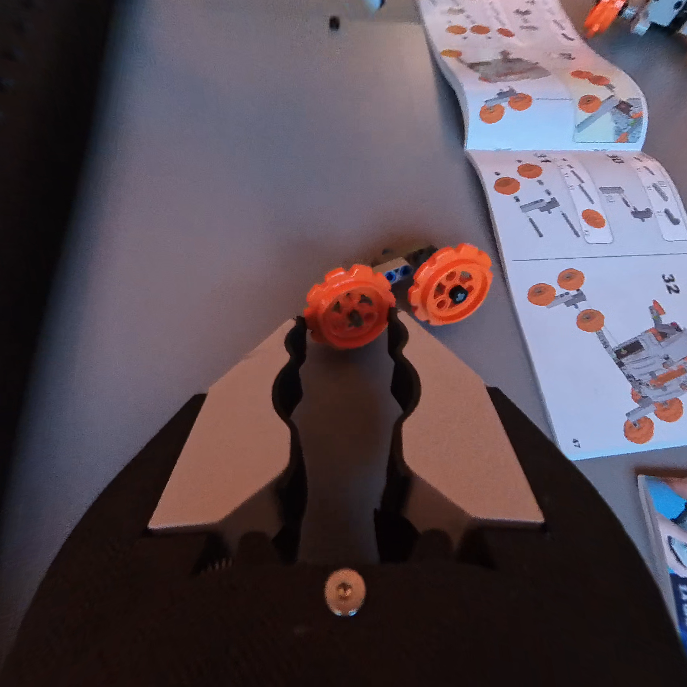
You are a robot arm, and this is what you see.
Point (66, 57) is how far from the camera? Approximately 188 millimeters.
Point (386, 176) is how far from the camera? Approximately 204 millimeters.
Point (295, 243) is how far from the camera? Approximately 181 millimeters.
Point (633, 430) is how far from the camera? Approximately 159 millimeters.
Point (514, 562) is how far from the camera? Approximately 56 millimeters.
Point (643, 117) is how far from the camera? Approximately 223 millimeters.
